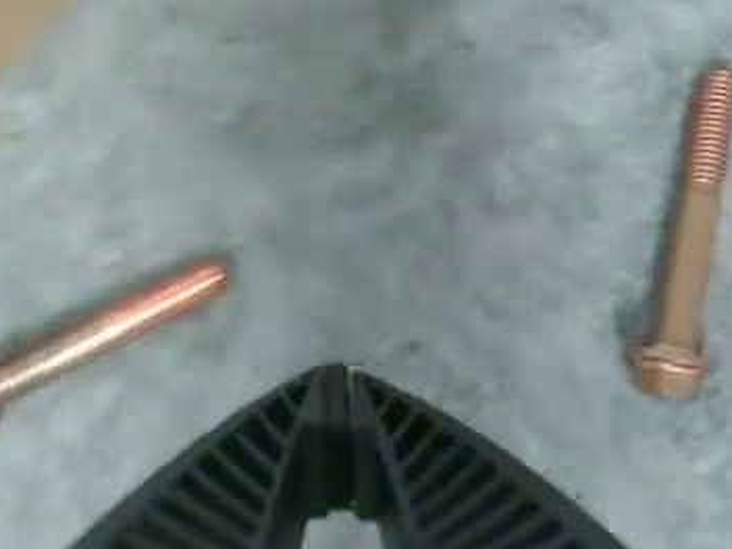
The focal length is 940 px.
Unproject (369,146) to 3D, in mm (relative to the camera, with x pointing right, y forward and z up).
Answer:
(1, 178, 24)

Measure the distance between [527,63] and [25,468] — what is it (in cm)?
12.4

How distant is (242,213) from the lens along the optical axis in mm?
180

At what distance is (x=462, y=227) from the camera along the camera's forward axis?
7.10 inches

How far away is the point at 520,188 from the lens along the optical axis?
0.179m

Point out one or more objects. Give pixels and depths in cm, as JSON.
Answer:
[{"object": "bolt", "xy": [685, 244], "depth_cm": 17.3}]

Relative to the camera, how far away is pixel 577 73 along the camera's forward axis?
0.577 feet

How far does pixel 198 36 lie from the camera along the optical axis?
175 millimetres

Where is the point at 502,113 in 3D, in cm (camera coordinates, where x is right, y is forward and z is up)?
(2.6, 17.7, 3.1)

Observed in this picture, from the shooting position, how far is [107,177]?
0.179 meters

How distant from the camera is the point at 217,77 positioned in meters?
0.176

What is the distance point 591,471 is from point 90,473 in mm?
98

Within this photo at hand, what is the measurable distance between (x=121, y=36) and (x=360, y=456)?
9.7 centimetres

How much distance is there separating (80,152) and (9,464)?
62mm

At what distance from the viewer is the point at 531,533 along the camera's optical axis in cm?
9.8
